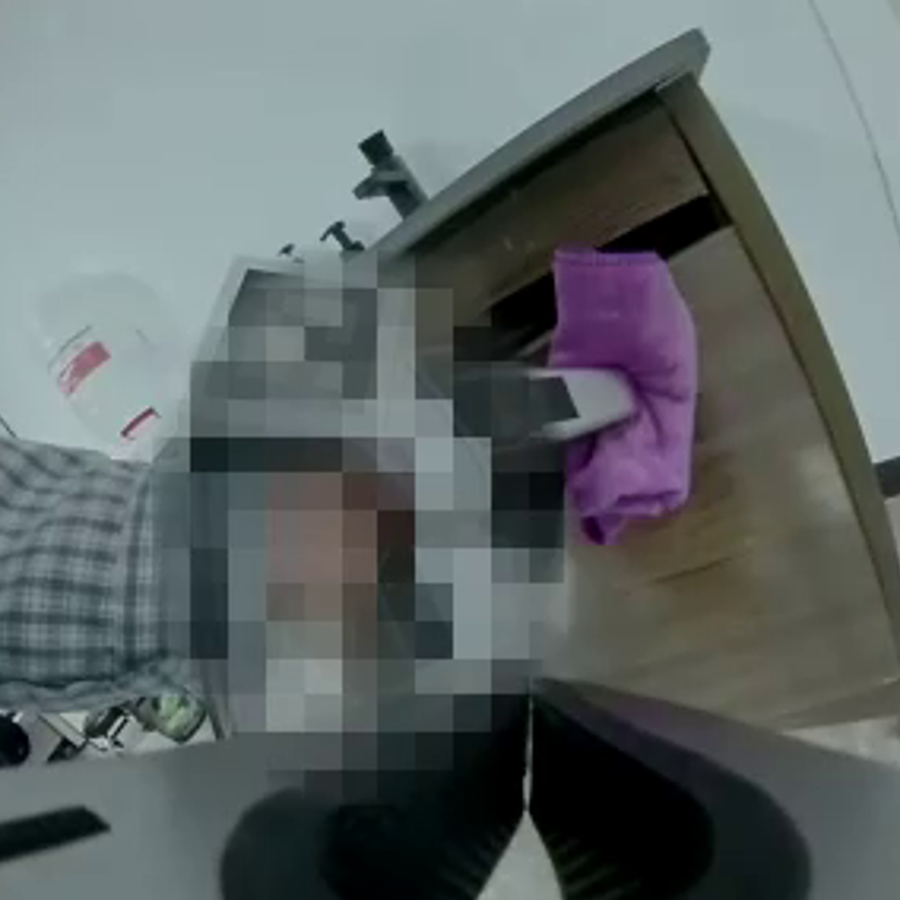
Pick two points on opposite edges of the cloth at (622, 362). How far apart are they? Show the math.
Actual span ≈ 13.6 cm
Endpoints: (622, 255), (622, 530)
Span in pixels = 530 - 255 = 275 px
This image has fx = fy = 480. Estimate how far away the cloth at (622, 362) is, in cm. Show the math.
Distance from the camera = focal length × actual span / span in pixels = 480 × 13.6 / 275 = 23.7 cm
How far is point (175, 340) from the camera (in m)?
1.07
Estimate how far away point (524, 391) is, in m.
0.19
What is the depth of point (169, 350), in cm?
110.0
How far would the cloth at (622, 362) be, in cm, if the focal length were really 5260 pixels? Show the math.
Distance from the camera = focal length × actual span / span in pixels = 5260 × 13.6 / 275 = 260.1 cm
